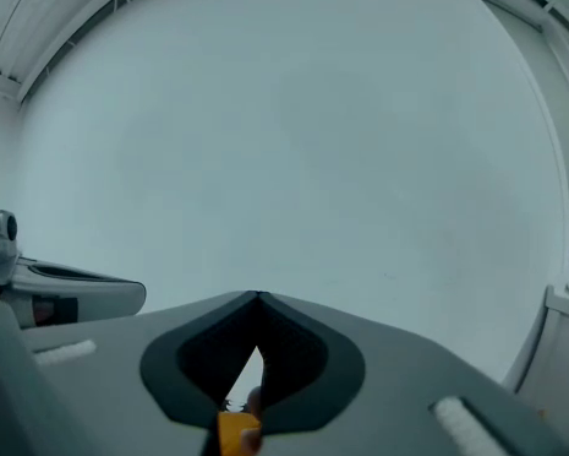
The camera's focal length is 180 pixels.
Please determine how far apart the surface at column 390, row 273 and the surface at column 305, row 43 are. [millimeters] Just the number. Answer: 606
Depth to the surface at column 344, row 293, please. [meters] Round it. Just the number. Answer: 0.39
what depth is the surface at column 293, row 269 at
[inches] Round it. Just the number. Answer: 16
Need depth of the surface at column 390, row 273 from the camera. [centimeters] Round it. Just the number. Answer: 38
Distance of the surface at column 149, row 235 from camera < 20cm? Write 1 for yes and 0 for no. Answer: 0
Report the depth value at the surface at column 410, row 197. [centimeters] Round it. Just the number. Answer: 36
